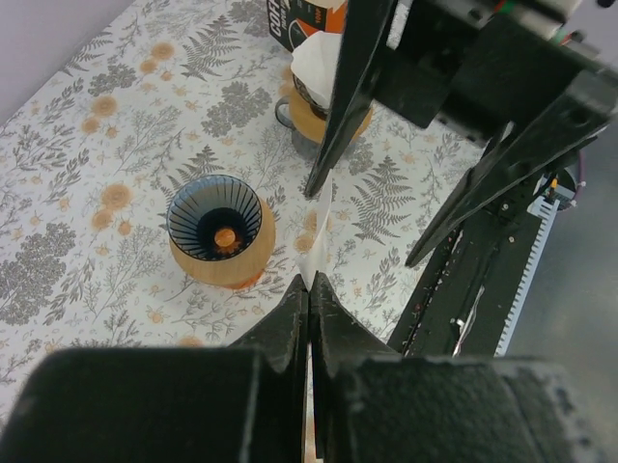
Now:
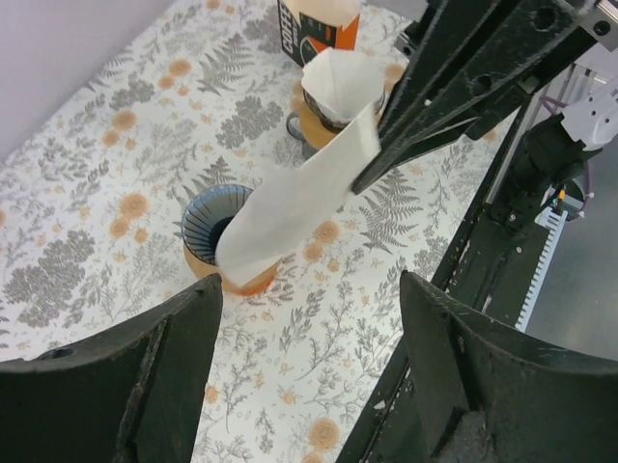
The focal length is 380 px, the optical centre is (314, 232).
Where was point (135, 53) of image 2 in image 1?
[115, 35]
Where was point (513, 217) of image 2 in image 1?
[506, 206]
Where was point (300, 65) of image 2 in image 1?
[289, 49]
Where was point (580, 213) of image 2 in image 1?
[572, 202]
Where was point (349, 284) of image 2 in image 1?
[340, 276]
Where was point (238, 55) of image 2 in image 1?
[223, 38]
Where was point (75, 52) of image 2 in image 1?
[49, 33]
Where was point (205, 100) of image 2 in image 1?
[189, 86]
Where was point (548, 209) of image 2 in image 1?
[541, 198]
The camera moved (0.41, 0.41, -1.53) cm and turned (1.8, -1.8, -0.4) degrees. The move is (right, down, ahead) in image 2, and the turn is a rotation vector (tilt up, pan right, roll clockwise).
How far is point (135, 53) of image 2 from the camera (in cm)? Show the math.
Match in image 1: (115, 35)
Lens distortion: small
With the camera's turn undone = (115, 35) rotated by (-1.8, 1.8, 0.4) degrees = (134, 52)
Shift in x = 134 - 135 = -1 px, too small to triangulate
Depth ≈ 72.2 cm
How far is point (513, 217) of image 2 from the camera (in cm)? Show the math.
Match in image 1: (506, 206)
Lens distortion: small
With the camera's turn undone = (506, 206) rotated by (-1.8, 1.8, 0.4) degrees = (521, 219)
Shift in x = 521 - 513 = 8 px, too small to triangulate
Depth ≈ 60.8 cm
